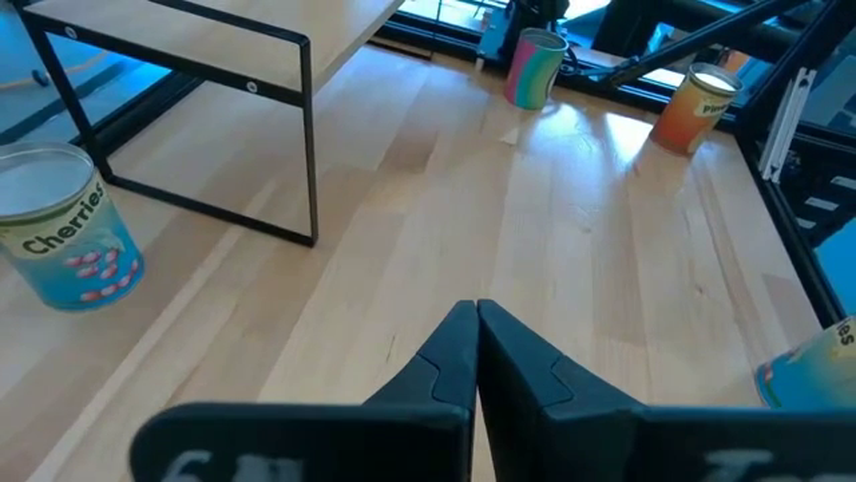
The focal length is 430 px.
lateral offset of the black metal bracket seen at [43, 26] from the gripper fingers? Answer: 271 millimeters left
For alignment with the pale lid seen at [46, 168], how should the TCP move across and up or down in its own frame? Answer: 252 millimeters left, then 10 millimeters up
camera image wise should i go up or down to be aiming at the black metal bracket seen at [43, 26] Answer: up
